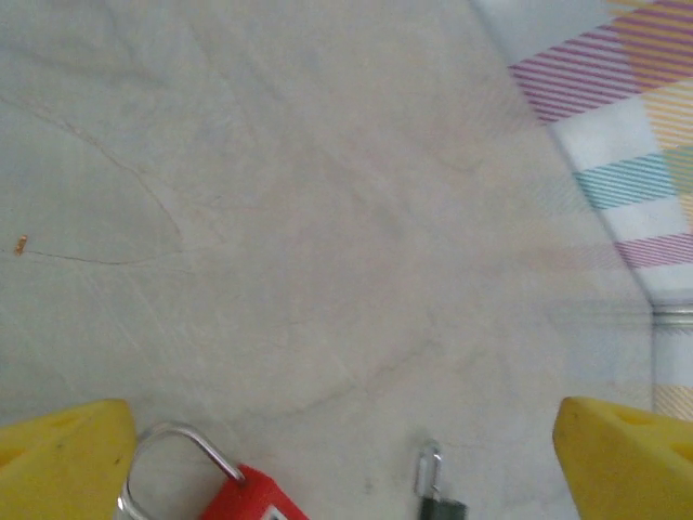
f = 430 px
<question>Suppose a bug flipped the camera feed horizontally. Would the small black padlock seen at (427, 471) then show up to the left or right of the red padlock seen at (251, 497)?
(A) left
(B) right</question>
<answer>A</answer>
<question>Which direction should a lid resting on the small black padlock seen at (427, 471) be shifted in the image to cover the red padlock seen at (251, 497) instead, right or left?
(A) left
(B) right</question>
<answer>A</answer>
